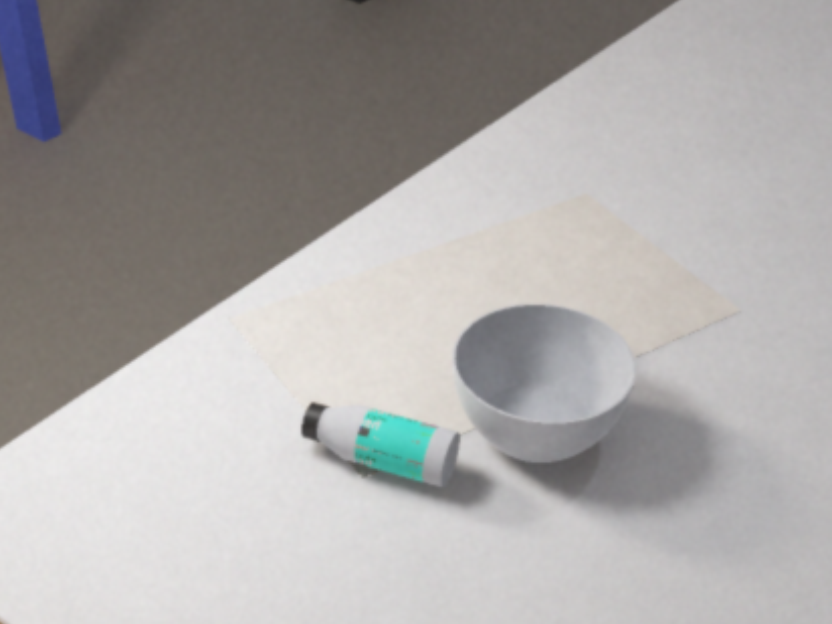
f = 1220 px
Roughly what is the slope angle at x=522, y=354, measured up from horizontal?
63 deg.
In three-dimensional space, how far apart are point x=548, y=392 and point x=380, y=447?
6.8 in.
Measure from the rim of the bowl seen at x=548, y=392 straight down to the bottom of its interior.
2.6 in.
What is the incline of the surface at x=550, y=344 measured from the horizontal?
69 deg.
